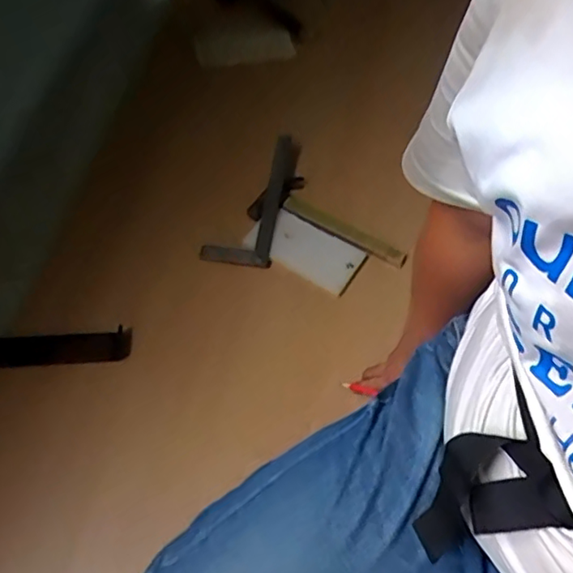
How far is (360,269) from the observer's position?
41.35 inches

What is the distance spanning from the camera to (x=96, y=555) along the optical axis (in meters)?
0.914

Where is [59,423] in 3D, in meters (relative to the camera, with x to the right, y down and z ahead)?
(-0.372, 0.225, 0.923)

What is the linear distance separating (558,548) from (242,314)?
0.699m

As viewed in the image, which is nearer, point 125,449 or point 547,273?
point 547,273

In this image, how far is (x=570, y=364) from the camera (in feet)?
1.001

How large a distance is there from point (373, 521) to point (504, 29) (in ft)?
1.173

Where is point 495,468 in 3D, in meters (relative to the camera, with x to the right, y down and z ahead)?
(0.144, 0.125, 0.387)

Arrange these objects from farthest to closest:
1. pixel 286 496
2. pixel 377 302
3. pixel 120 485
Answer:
pixel 377 302, pixel 120 485, pixel 286 496

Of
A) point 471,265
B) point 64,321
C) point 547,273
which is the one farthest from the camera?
point 64,321

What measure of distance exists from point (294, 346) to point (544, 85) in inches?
29.66

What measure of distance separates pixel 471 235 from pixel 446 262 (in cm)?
4.3

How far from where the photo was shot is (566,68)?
10.43 inches

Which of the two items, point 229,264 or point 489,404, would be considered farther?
point 229,264

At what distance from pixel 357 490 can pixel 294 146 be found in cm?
90.6

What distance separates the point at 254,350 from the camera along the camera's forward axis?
975 mm

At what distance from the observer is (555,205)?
265mm

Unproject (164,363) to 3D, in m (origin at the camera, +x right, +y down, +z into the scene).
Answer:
(-0.207, 0.130, 0.950)

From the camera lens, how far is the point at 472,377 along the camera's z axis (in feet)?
1.453

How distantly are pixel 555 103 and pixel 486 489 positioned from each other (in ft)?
0.830

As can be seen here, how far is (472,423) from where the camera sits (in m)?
0.414

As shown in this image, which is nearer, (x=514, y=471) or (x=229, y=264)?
(x=514, y=471)

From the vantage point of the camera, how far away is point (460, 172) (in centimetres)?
43.3
